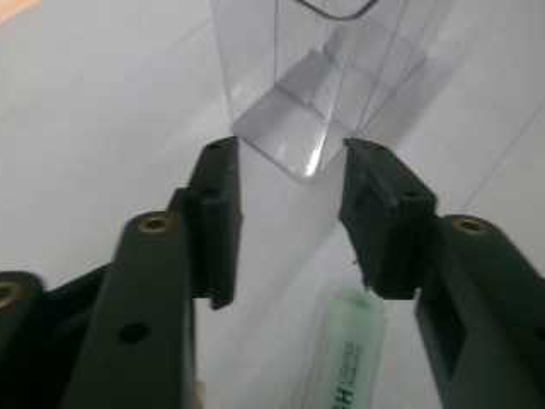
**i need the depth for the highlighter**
15.2 centimetres.

